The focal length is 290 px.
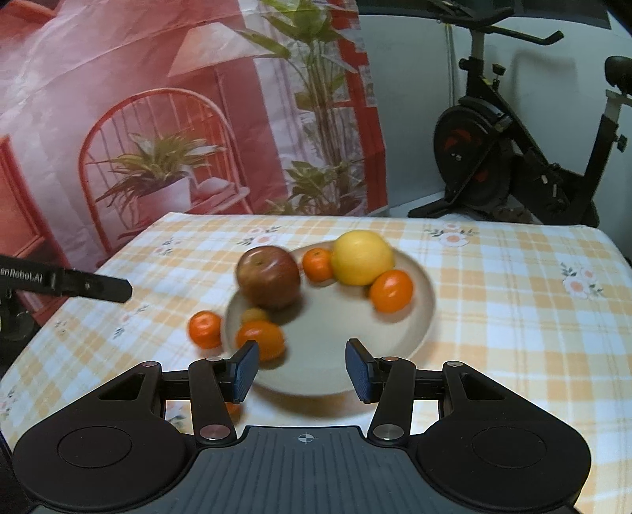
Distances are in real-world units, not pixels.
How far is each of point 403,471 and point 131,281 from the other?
19.40 inches

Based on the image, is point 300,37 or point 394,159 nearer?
point 300,37

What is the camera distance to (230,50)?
0.562 metres

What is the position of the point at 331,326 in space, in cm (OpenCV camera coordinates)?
(2.6, 4.5, 26.6)

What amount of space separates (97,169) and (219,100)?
1.134 feet

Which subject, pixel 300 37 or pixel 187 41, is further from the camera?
pixel 300 37

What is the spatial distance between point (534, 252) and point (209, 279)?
0.423 metres

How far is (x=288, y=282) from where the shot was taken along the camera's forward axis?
0.270 meters

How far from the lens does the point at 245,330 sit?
0.241 m

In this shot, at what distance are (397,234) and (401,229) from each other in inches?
0.53

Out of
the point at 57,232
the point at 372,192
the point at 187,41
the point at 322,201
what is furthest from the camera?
the point at 372,192

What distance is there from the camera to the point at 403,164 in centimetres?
132.5

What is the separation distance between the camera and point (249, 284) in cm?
26.8

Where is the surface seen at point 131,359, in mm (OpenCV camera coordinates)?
(-197, 96, 288)

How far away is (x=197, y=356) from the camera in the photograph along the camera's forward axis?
27.6cm

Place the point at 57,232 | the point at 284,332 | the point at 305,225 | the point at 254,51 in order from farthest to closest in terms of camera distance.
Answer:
the point at 254,51 → the point at 57,232 → the point at 305,225 → the point at 284,332

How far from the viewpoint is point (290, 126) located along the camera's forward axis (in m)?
0.751

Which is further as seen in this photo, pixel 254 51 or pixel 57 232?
pixel 254 51

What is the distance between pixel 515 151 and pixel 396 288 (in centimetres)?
106.8

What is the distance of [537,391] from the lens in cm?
15.8

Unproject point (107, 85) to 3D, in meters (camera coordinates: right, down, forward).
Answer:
(-0.451, -0.440, 0.458)

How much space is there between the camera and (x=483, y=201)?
1085 millimetres

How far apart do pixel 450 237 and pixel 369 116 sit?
2.254ft
